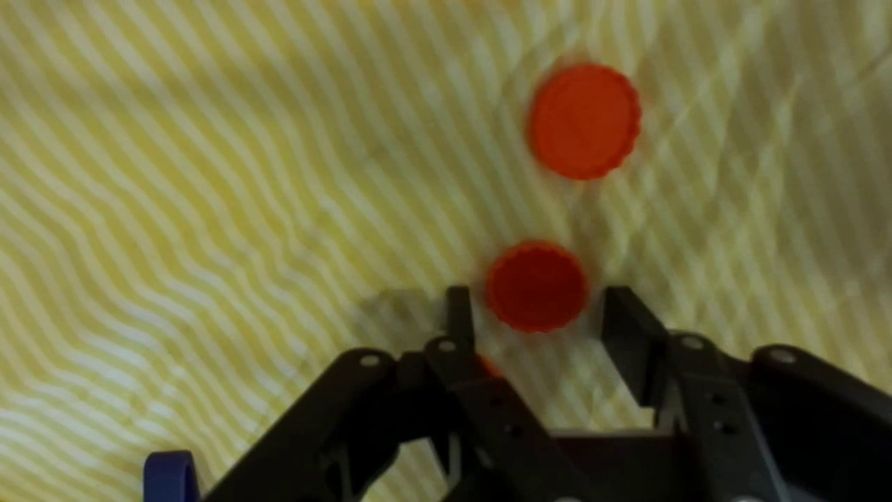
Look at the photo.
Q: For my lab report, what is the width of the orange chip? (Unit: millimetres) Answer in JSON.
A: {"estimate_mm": 29}
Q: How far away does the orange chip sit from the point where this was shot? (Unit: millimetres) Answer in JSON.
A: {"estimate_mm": 151}
